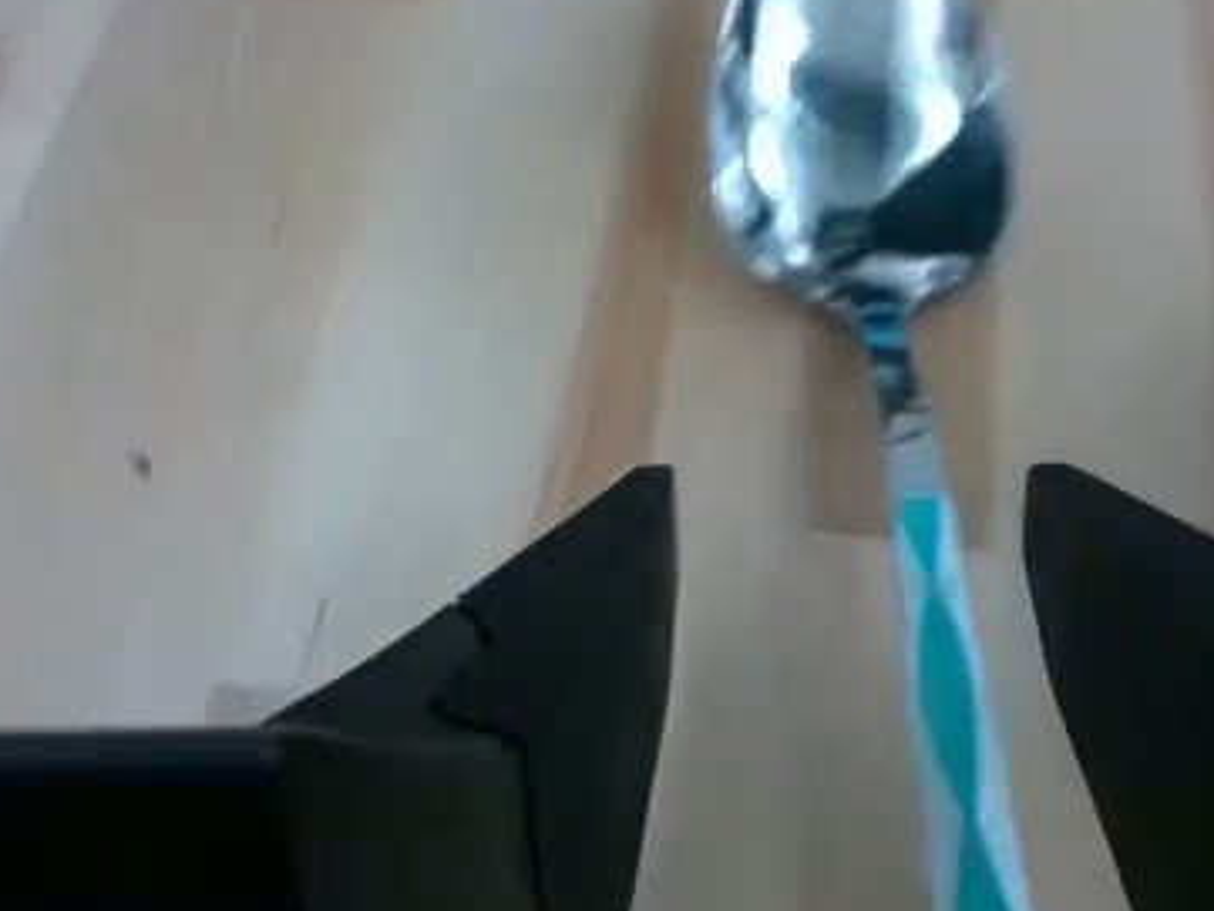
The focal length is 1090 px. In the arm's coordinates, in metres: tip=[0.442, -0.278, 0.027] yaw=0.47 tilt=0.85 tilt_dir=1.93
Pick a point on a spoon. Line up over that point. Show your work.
Spoon: at (852, 102)
Spot straight below the gripper: (813, 583)
Gap right in the picture ≈ 0.003 m
Gap up in the picture ≈ 0.058 m
Picture right, in the arm's axes = (cos(yaw), sin(yaw)) = (cos(0.47), sin(0.47)) = (0.892, 0.453)
Picture up, in the arm's axes = (-sin(yaw), cos(yaw)) = (-0.453, 0.892)
Move = gap right × picture right + gap up × picture up = 0.003 × (0.892, 0.453) + 0.058 × (-0.453, 0.892) = (-0.024, 0.053) m
New position = tip + move = (0.442, -0.278) + (-0.024, 0.053) = (0.418, -0.225) m
Length of the move = √((-0.024)² + 0.053²) = 0.058 m
Lined up before moving (within 0.02 m)? 0.058 ≥ 0.02, so no
